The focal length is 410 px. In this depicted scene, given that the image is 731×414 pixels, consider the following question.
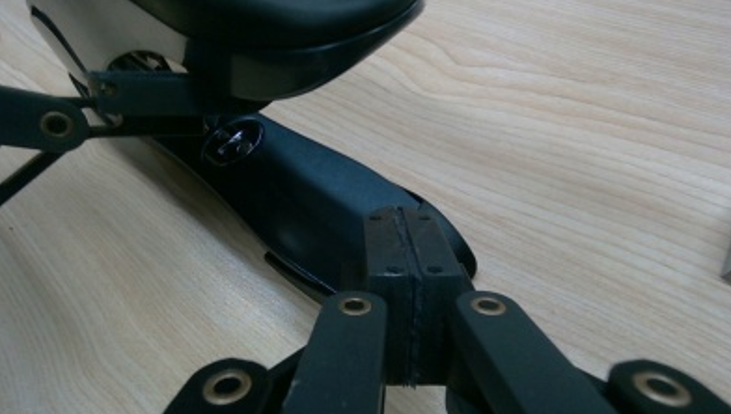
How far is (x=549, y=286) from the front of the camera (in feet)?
0.43

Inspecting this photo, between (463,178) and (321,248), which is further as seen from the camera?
(463,178)

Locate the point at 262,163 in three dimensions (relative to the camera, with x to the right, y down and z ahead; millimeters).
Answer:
(-41, -17, 161)

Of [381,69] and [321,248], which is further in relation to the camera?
[381,69]

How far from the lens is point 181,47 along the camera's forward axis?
0.269 feet

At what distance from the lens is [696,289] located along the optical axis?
0.12m

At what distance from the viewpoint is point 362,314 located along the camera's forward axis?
6.4 cm

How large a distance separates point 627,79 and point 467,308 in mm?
170

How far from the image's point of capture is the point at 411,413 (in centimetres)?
11.5

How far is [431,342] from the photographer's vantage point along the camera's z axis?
0.07 metres

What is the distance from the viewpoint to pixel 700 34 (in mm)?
191

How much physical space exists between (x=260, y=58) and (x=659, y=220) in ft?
0.47

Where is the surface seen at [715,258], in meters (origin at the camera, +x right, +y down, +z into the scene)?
(0.111, 0.016, 0.129)

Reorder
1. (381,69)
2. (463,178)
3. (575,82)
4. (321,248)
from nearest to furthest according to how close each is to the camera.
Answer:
(321,248) → (463,178) → (575,82) → (381,69)

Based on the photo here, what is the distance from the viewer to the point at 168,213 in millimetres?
172

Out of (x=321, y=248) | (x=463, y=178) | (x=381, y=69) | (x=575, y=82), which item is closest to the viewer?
(x=321, y=248)

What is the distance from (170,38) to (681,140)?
0.585ft

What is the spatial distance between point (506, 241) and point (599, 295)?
1.29 inches

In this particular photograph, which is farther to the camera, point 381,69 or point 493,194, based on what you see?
point 381,69

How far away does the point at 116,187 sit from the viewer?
18.6cm

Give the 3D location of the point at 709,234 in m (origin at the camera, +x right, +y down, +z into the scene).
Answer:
(0.113, 0.009, 0.134)

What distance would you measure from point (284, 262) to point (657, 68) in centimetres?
18.3

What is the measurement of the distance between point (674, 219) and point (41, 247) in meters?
0.25
